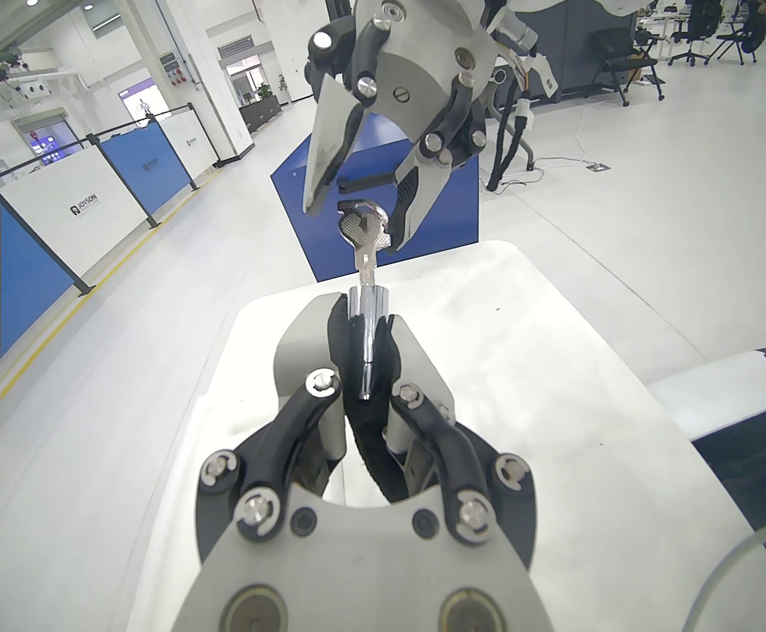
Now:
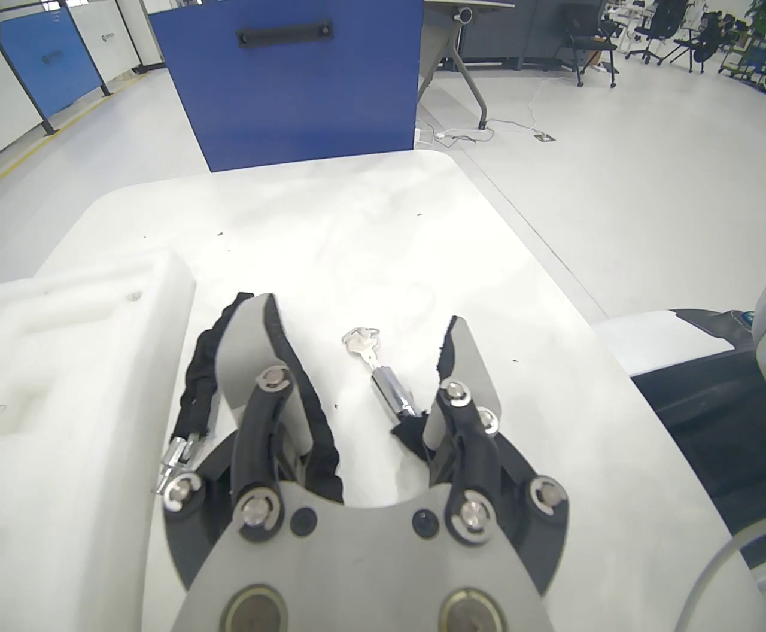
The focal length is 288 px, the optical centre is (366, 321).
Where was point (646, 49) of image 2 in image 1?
[689, 51]
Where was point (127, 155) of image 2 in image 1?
[219, 241]
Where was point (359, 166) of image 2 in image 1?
[437, 264]
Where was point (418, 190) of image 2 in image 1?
[492, 284]
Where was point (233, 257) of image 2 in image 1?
hidden
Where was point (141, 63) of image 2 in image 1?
[219, 159]
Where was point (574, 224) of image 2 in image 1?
[647, 254]
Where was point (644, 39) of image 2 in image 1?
[685, 42]
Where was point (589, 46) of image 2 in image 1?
[627, 67]
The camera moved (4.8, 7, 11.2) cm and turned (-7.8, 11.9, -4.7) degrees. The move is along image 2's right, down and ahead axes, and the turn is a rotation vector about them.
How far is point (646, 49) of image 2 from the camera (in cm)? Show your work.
Match in image 1: (689, 51)
Lens distortion: too large to triangulate
Depth ≈ 366.2 cm
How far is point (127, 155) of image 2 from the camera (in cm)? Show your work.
Match in image 1: (219, 241)
Lens distortion: too large to triangulate
Depth ≈ 212.5 cm
